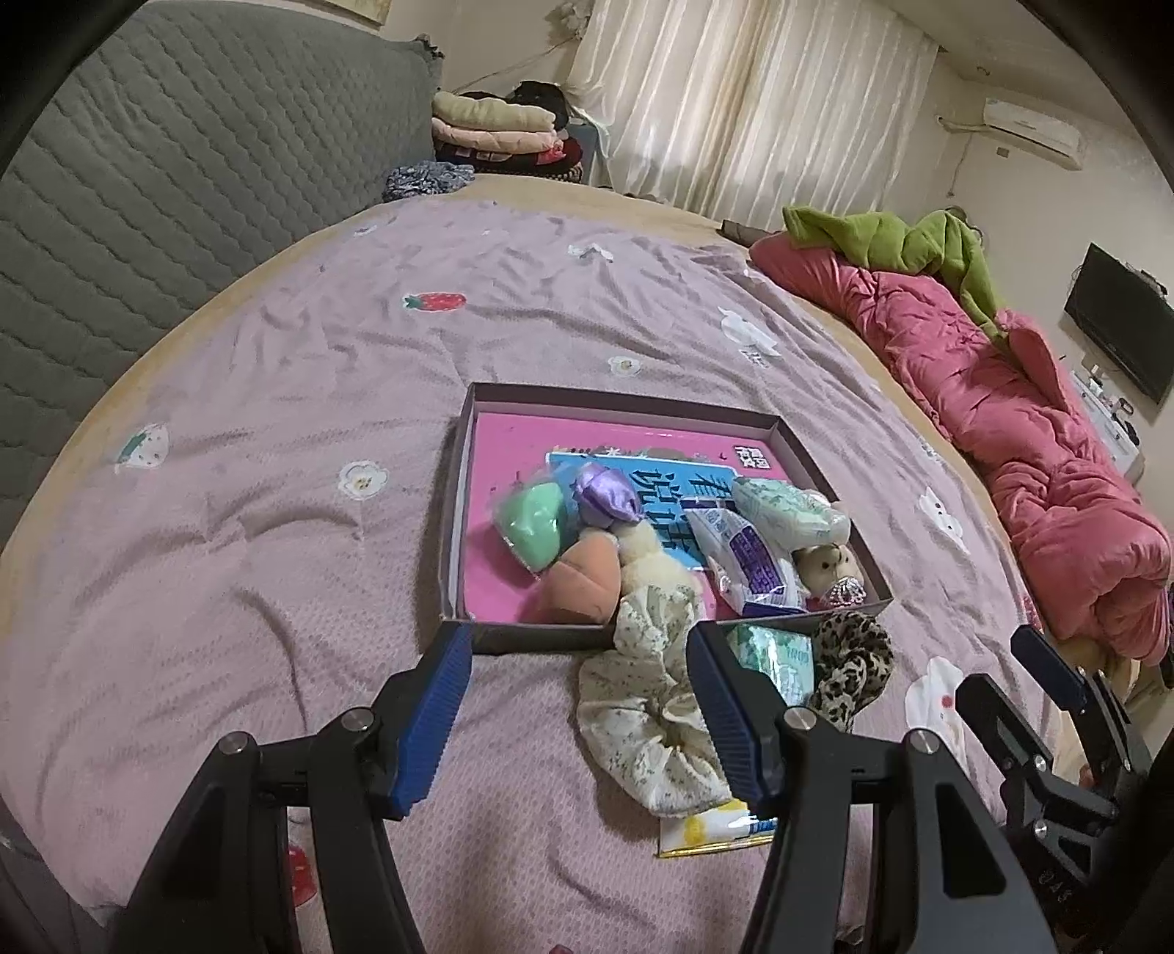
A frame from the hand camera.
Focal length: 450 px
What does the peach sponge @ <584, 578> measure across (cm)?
about 3.8 centimetres
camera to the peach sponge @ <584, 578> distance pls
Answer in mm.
about 218 millimetres
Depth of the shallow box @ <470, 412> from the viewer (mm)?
about 348 millimetres
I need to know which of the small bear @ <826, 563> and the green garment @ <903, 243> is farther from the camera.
the green garment
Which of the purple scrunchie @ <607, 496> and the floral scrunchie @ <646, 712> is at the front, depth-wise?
the floral scrunchie
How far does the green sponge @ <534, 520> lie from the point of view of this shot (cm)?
about 25.0 centimetres
